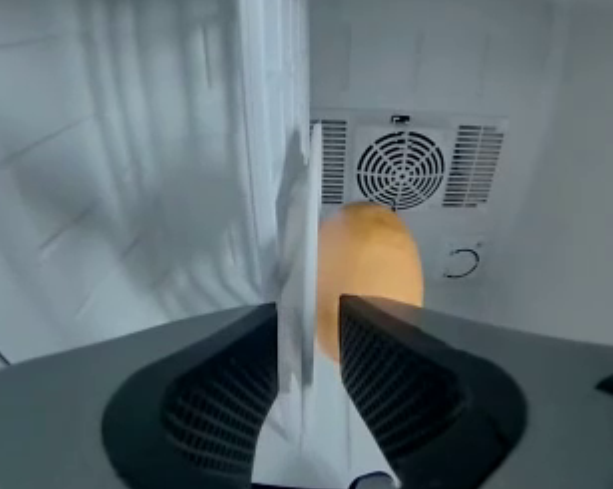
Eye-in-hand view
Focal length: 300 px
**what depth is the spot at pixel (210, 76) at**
about 8.2 in

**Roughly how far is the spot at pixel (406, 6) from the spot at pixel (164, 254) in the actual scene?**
about 12.9 in

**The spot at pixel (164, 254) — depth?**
about 12.4 in

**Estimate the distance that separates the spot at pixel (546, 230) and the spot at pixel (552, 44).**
about 6.4 in

